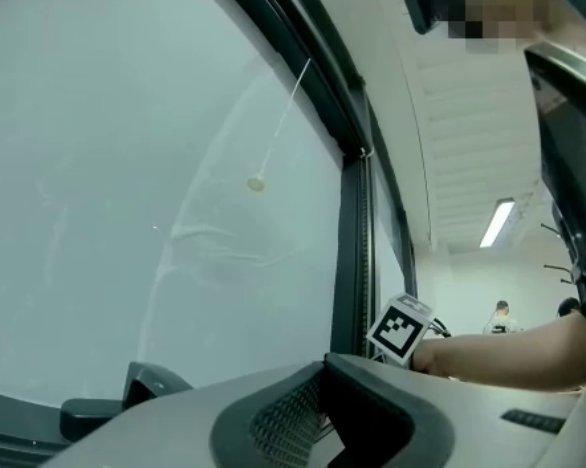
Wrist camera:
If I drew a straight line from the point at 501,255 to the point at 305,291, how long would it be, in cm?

354.4 centimetres or so.

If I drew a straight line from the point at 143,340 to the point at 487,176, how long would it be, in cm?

288.2 centimetres or so.

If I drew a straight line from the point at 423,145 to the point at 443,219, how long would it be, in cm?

132.1 centimetres or so.

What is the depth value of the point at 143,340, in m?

Maybe 0.148 metres.

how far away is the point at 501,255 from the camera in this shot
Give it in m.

Looks like 2.072 metres.

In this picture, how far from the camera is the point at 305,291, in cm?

Its depth is about 37.9 centimetres.

